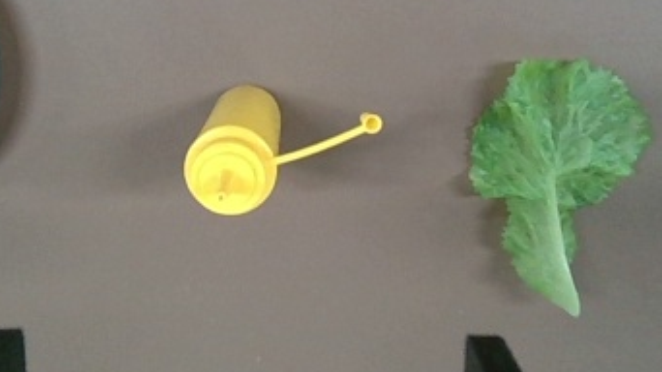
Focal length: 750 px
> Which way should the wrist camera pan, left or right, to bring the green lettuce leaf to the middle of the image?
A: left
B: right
B
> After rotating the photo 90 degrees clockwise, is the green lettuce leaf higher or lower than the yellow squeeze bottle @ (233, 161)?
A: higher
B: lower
B
